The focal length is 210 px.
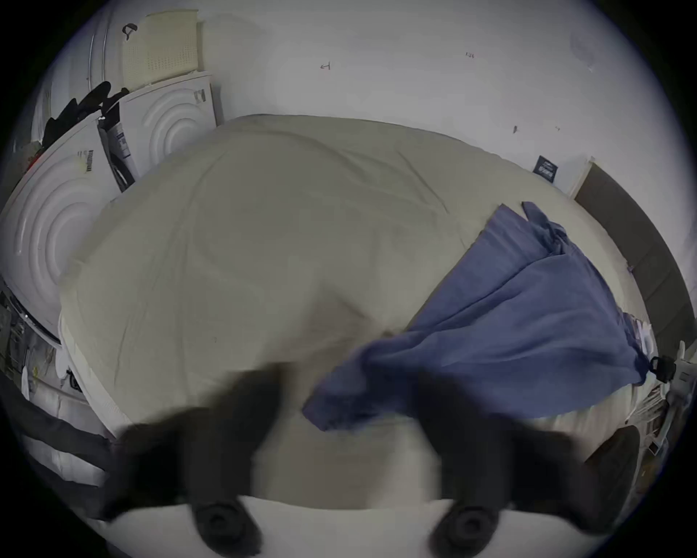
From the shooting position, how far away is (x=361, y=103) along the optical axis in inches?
29.43

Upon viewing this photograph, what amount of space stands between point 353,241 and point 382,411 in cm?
17.3

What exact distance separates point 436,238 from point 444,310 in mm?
104

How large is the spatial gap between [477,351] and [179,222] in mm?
419

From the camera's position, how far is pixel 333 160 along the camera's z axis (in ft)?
1.20

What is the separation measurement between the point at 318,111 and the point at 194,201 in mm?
894

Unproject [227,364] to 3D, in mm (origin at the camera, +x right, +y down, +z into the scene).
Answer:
(-102, 71, 144)

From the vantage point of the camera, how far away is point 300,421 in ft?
0.42

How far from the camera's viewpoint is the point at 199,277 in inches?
7.48

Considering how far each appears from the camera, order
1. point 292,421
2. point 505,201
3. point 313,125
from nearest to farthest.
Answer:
point 292,421, point 505,201, point 313,125

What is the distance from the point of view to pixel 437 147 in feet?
1.78

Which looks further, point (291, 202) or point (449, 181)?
point (449, 181)

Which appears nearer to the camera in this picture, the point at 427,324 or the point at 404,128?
the point at 427,324

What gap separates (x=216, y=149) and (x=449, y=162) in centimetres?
65.3

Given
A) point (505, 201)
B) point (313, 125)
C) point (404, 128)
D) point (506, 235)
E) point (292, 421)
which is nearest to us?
point (292, 421)

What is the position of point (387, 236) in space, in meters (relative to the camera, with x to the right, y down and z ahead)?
(0.046, -0.051, 0.238)

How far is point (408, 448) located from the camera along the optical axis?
117mm

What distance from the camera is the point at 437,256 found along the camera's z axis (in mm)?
226

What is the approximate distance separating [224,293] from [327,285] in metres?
0.10

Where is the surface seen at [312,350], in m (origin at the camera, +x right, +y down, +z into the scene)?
(-0.030, 0.057, 0.159)

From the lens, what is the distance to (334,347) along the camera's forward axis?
16.2cm

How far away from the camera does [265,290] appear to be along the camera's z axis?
0.615 feet

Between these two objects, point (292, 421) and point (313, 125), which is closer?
point (292, 421)
